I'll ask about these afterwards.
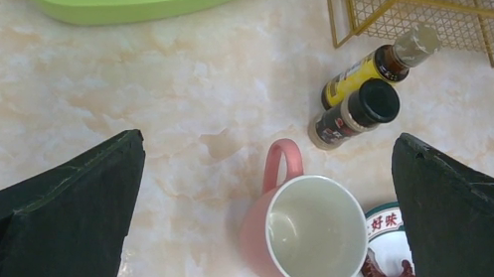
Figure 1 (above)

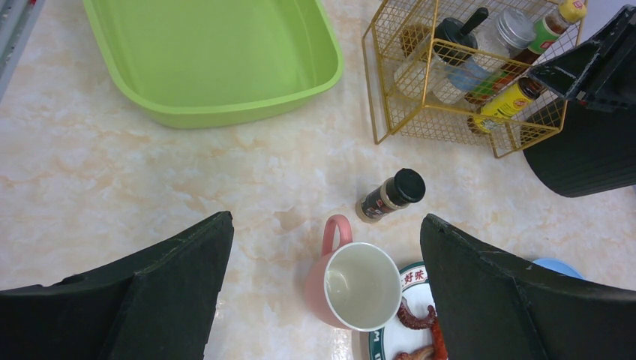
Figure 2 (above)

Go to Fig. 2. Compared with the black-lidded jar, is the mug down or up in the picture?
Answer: down
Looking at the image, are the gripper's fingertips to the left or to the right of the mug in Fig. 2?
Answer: left
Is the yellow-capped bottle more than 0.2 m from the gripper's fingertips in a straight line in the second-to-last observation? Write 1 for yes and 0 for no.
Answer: 1
